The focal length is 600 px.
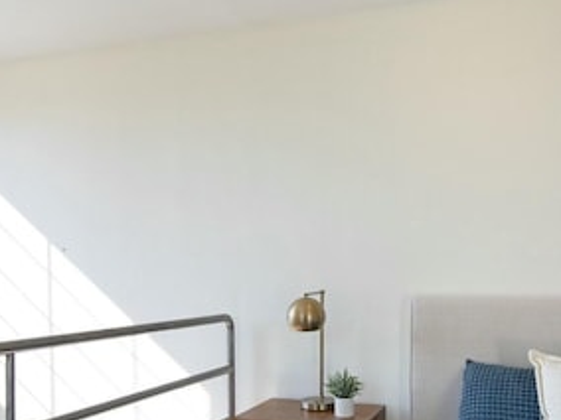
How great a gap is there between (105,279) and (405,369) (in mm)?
1670

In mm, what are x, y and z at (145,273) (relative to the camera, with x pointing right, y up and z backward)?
(-696, -344, -3212)

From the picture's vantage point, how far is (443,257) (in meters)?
2.64

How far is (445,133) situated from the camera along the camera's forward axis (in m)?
2.70

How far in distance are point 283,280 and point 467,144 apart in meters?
1.06

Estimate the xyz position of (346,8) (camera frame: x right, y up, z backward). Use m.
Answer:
(0.32, 0.91, -2.88)

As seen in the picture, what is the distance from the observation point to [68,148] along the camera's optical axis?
3.48 m

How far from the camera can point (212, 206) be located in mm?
3110

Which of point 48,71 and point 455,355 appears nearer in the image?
point 455,355

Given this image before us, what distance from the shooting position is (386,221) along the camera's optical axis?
2756 millimetres

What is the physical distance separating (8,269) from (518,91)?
2.85m

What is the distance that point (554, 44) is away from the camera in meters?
2.57

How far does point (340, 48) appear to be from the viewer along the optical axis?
2.93 meters

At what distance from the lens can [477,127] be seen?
2.65 m

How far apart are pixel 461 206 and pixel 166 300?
1.56 m

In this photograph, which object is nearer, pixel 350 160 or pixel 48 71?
pixel 350 160

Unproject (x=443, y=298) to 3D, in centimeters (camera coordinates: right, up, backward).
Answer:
(72, -39, -258)

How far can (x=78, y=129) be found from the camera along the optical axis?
3473 mm

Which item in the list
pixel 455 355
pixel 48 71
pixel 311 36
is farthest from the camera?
pixel 48 71

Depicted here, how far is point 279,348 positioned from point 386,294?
592 mm

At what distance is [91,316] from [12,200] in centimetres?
84

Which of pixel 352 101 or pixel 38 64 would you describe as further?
pixel 38 64

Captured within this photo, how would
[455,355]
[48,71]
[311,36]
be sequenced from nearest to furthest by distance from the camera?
[455,355]
[311,36]
[48,71]
